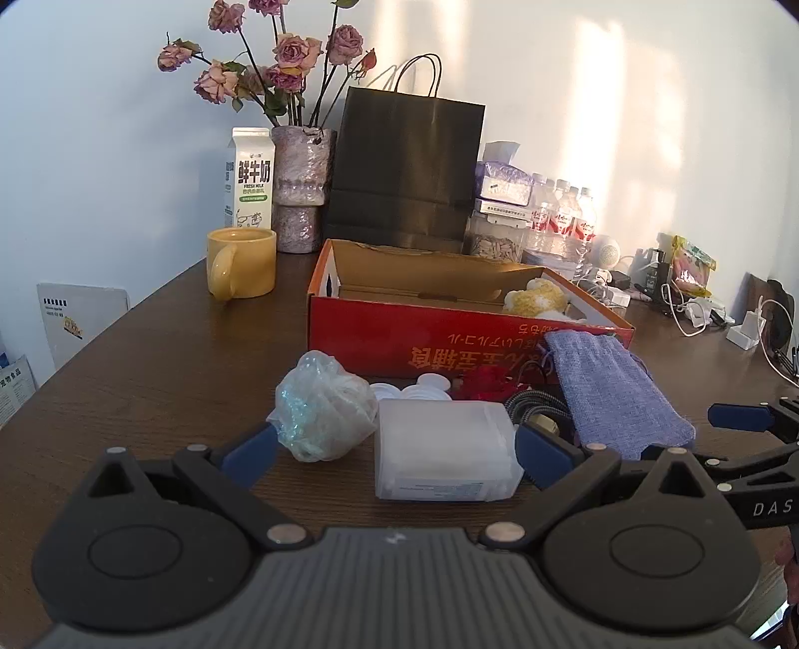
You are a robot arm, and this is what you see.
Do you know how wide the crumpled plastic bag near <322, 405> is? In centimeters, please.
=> 6.0cm
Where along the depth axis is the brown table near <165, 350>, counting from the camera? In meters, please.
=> 0.314m
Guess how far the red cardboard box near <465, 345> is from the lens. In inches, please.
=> 12.5in
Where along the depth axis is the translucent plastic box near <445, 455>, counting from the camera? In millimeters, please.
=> 196mm
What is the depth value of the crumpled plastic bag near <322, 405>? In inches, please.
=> 7.9in
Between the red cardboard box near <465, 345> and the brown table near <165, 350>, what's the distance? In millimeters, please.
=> 284mm
